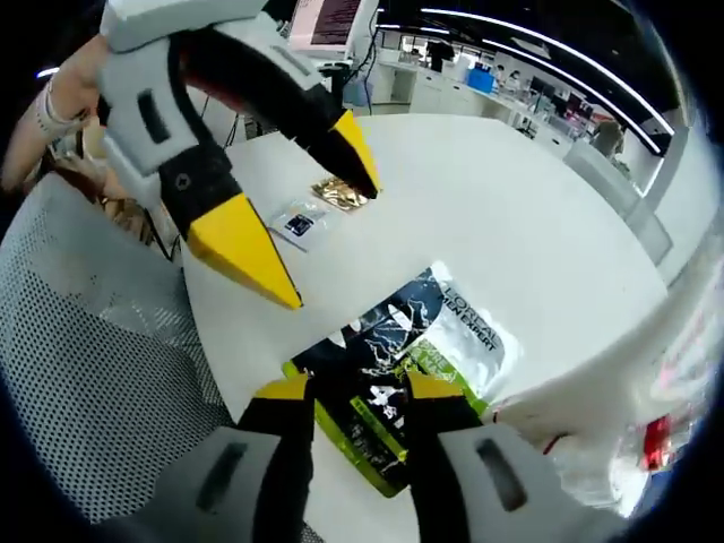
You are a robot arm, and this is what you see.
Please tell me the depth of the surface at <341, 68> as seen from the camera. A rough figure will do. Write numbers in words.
thirty-five centimetres
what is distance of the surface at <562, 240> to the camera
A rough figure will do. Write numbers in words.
twenty-eight centimetres
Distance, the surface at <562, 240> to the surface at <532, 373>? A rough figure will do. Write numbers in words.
twenty-five centimetres
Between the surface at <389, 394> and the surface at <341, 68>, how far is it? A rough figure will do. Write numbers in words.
fifty-four centimetres
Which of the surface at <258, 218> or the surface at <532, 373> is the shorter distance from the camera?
the surface at <258, 218>
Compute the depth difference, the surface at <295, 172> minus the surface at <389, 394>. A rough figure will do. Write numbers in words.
fifteen centimetres
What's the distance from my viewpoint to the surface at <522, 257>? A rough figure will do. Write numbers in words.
twenty-four centimetres
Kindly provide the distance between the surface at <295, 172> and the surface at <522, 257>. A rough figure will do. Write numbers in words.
thirty centimetres
